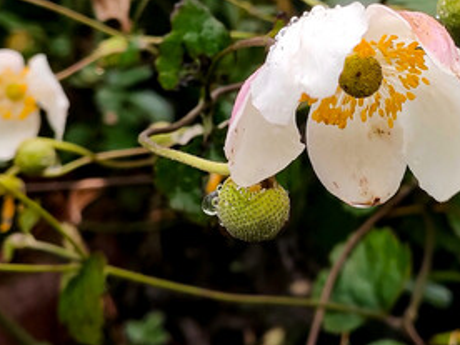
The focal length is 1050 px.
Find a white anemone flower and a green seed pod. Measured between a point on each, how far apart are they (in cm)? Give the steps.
White anemone flower: pixel (365, 107), depth ≈ 20.5 cm
Green seed pod: pixel (252, 209), depth ≈ 18.8 cm
Gap across the image ≈ 2.8 cm
Depth gap = 20.5 - 18.8 = 1.7 cm
Straight-line distance = √(gap across the image² + depth gap²) = √(2.8² + 1.7²) = 3.3 cm
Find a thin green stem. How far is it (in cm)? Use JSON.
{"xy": [234, 295], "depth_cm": 26.6}
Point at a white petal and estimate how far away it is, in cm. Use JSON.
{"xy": [449, 132], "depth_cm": 19.6}
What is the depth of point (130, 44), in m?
0.261
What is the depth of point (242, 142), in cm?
18.3
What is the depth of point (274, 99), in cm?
17.6
